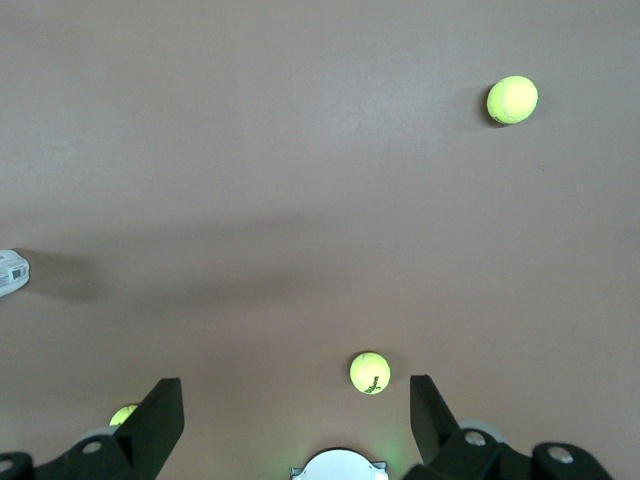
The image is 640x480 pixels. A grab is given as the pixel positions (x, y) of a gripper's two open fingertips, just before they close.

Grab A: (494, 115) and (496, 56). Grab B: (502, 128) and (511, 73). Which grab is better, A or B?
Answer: B

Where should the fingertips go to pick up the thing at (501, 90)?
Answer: [[503, 72], [513, 130]]

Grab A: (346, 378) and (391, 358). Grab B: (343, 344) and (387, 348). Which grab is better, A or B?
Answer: A

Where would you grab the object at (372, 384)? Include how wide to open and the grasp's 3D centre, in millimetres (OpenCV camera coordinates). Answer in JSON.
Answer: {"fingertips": [[344, 375], [394, 366]], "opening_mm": 87, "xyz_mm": [82, 224, 670]}

